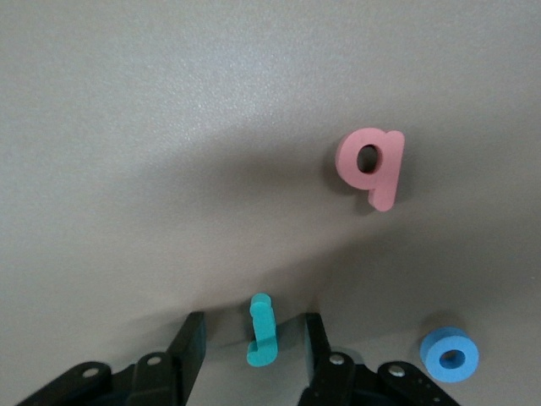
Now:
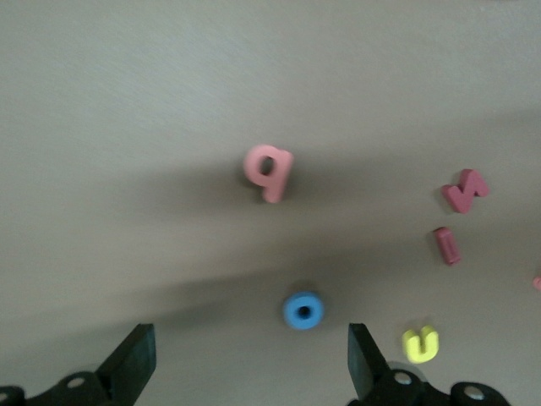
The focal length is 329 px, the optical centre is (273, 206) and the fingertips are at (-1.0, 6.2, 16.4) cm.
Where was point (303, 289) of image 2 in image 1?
[448, 325]
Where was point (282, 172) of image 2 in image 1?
[393, 165]
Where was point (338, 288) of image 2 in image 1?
[496, 325]
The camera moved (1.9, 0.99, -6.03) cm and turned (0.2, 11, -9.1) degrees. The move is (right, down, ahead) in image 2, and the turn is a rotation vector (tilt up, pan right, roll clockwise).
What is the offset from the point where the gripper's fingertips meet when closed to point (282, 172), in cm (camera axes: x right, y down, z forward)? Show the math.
Match in image 1: (393, 165)
Lens distortion: small
Without the rotation = (393, 165) rotated by (-0.2, -11, 9.1) degrees = (330, 182)
Disparity in x = 330 - 282 = 48 px
Pixels from centre = 330 - 273 = 57 px
Depth = (focal length * move right - pixels from centre * move ahead) / disparity = (329 * 1.9 - 57 * (-6.03)) / 48 = (625.1 - (-343.71)) / 48 = 968.81 / 48 = 20.2 cm
Right of the camera = (x - centre x) * depth / focal length = (282 - 273) * 20.2 / 329 = 0.6 cm
Down from the camera = (y - centre y) * depth / focal length = (172 - 206) * 20.2 / 329 = -2.1 cm
Offset = (right, down, depth) - fingertips = (0.6, -2.1, 20.2) - (-1.0, 6.2, 16.4) = (1.6, -8.3, 3.8) cm
Between the fingers? no
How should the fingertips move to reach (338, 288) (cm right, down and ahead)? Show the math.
Match in image 1: (496, 325)
Lens distortion: small
Without the rotation = (496, 325) rotated by (-0.2, -11, 9.1) degrees = (395, 341)
Disparity in x = 395 - 338 = 57 px
Pixels from centre = 395 - 273 = 122 px
Depth = (focal length * move right - pixels from centre * move ahead) / disparity = (329 * 1.9 - 122 * (-6.03)) / 57 = (625.1 - (-735.66)) / 57 = 1360.76 / 57 = 23.9 cm
Right of the camera = (x - centre x) * depth / focal length = (338 - 273) * 23.9 / 329 = 4.7 cm
Down from the camera = (y - centre y) * depth / focal length = (288 - 206) * 23.9 / 329 = 6.0 cm
Offset = (right, down, depth) - fingertips = (4.7, 6.0, 23.9) - (-1.0, 6.2, 16.4) = (5.7, -0.2, 7.5) cm
Between the fingers? no
